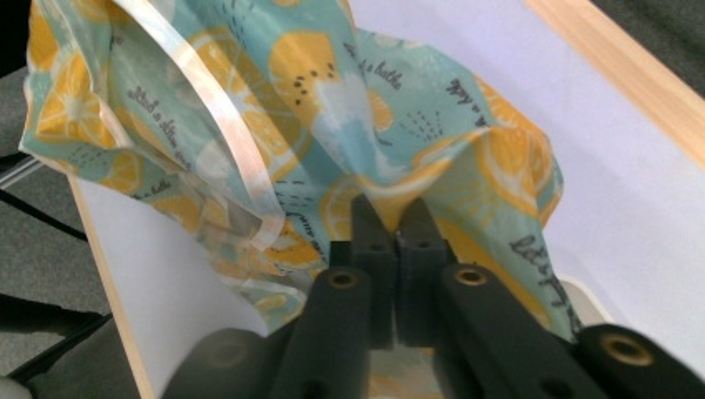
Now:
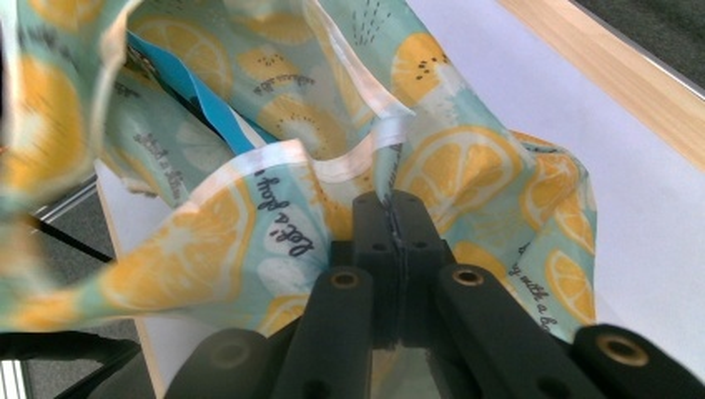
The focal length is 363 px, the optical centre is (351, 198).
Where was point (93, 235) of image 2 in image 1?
[50, 206]
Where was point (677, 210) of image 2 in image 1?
[650, 179]
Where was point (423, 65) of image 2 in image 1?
moved
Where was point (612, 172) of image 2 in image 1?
[592, 141]
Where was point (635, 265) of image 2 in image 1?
[610, 230]
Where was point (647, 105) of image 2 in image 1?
[627, 78]
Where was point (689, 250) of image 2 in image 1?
[658, 216]
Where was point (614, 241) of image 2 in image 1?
[592, 208]
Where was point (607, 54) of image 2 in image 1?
[592, 26]
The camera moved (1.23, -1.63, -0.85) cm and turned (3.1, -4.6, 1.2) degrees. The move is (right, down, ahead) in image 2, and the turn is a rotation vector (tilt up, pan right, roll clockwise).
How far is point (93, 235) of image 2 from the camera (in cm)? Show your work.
Match in image 1: (50, 206)
Lens distortion: small
Corrected for the turn = (50, 206) rotated by (-3.1, 4.6, -1.2) degrees = (96, 230)
Parallax in y = 230 - 235 = -5 px, too small to triangulate
Depth by eye ≈ 121.7 cm
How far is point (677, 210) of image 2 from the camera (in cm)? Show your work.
Match in image 1: (650, 179)
Lens distortion: small
Corrected for the turn = (650, 179) rotated by (-3.1, 4.6, -1.2) degrees = (702, 191)
Parallax in x = 702 - 677 = 25 px
Pixels from centre = 702 - 351 = 351 px
Depth = (focal length * move right - pixels from centre * move ahead) / parallax = (363 * 1.23 - 351 * (-0.85)) / 25 = (446.49 - (-298.35)) / 25 = 744.84 / 25 = 29.8 cm
